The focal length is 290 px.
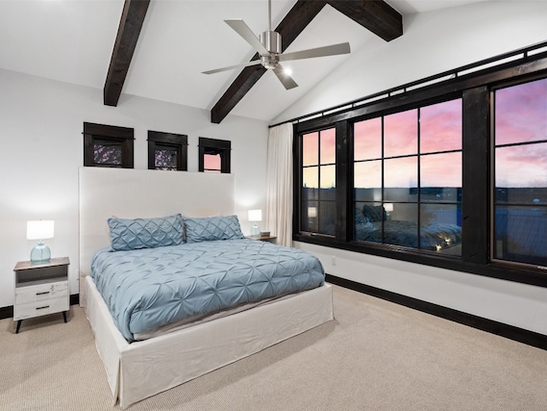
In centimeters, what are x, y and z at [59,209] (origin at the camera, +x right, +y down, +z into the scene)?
(-249, 4, 340)

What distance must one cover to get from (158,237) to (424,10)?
3.87m

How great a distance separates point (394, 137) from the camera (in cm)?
361

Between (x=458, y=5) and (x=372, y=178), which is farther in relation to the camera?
(x=372, y=178)

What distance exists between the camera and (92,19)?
278 cm

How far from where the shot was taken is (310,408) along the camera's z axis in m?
1.75

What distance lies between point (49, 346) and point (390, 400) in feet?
8.93

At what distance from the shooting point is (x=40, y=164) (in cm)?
329

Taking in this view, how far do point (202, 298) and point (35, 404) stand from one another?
1.13 meters

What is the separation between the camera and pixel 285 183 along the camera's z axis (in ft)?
15.9

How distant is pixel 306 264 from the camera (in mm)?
2760

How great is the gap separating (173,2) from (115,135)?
1.79m

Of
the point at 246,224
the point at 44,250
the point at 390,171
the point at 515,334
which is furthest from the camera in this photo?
the point at 246,224

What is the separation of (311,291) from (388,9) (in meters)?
3.08

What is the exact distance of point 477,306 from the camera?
9.03 ft

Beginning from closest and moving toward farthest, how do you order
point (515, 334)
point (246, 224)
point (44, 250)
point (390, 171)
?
1. point (515, 334)
2. point (44, 250)
3. point (390, 171)
4. point (246, 224)

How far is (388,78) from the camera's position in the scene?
11.3 feet

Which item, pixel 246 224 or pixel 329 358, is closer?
pixel 329 358

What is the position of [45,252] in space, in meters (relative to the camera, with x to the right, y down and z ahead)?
(-2.41, 0.50, 3.10)

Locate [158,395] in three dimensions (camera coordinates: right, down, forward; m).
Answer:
(-0.74, 1.22, 1.88)

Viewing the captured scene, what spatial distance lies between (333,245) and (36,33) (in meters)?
4.11

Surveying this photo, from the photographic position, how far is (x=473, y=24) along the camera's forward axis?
2751mm
